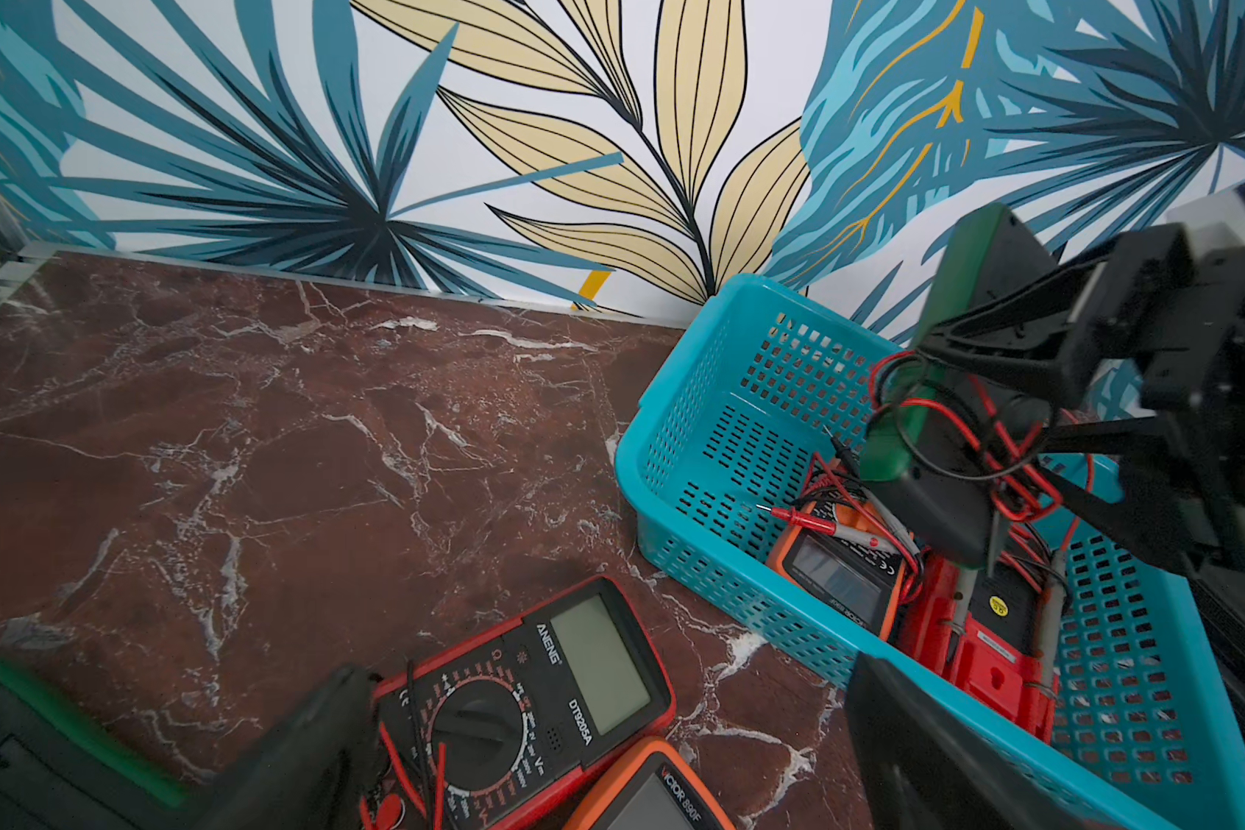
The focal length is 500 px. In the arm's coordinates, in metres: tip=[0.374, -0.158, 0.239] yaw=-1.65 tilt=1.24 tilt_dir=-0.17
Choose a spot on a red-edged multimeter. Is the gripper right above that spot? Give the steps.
Red-edged multimeter: pixel (536, 701)
Going straight down, the gripper lands at: (500, 810)
Gap right in the picture ≈ 0.013 m
Gap up in the picture ≈ 0.043 m
Picture right, in the arm's axes = (cos(yaw), sin(yaw)) = (cos(-1.65), sin(-1.65)) = (-0.079, -0.997)
Picture up, in the arm's axes = (-sin(yaw), cos(yaw)) = (0.997, -0.079)
Move = gap right × picture right + gap up × picture up = 0.013 × (-0.079, -0.997) + 0.043 × (0.997, -0.079) = (0.042, -0.016) m
New position = tip + move = (0.374, -0.158) + (0.042, -0.016) = (0.416, -0.174) m
Distance to move = √(0.042² + (-0.016)²) = 0.045 m
Lined up (within 0.02 m)? 0.045 ≥ 0.02, so no
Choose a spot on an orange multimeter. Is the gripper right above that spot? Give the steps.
Orange multimeter: pixel (649, 802)
Going straight down, the gripper lands at: (500, 810)
Gap right in the picture ≈ 0.069 m
Gap up in the picture ≈ 0.003 m
Picture right, in the arm's axes = (cos(yaw), sin(yaw)) = (cos(-1.65), sin(-1.65)) = (-0.079, -0.997)
Picture up, in the arm's axes = (-sin(yaw), cos(yaw)) = (0.997, -0.079)
Move = gap right × picture right + gap up × picture up = 0.069 × (-0.079, -0.997) + 0.003 × (0.997, -0.079) = (-0.002, -0.069) m
New position = tip + move = (0.374, -0.158) + (-0.002, -0.069) = (0.372, -0.227) m
Distance to move = √((-0.002)² + (-0.069)²) = 0.069 m
Lined up (within 0.02 m)? 0.069 ≥ 0.02, so no
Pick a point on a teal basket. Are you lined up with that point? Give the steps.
Teal basket: pixel (762, 379)
Going straight down, the gripper lands at: (500, 810)
Gap right in the picture ≈ 0.197 m
Gap up in the picture ≈ 0.307 m
Picture right, in the arm's axes = (cos(yaw), sin(yaw)) = (cos(-1.65), sin(-1.65)) = (-0.079, -0.997)
Picture up, in the arm's axes = (-sin(yaw), cos(yaw)) = (0.997, -0.079)
Move = gap right × picture right + gap up × picture up = 0.197 × (-0.079, -0.997) + 0.307 × (0.997, -0.079) = (0.291, -0.221) m
New position = tip + move = (0.374, -0.158) + (0.291, -0.221) = (0.665, -0.379) m
Distance to move = √(0.291² + (-0.221)²) = 0.365 m
Lined up (within 0.02 m)? 0.365 ≥ 0.02, so no
